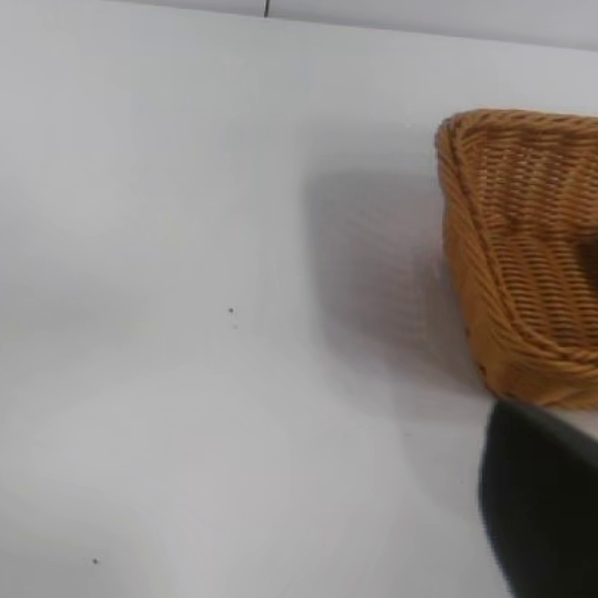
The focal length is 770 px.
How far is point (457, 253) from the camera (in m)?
0.447
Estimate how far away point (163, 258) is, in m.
0.483
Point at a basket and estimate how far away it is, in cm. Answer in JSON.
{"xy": [543, 190], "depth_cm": 50.0}
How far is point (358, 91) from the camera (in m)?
0.612
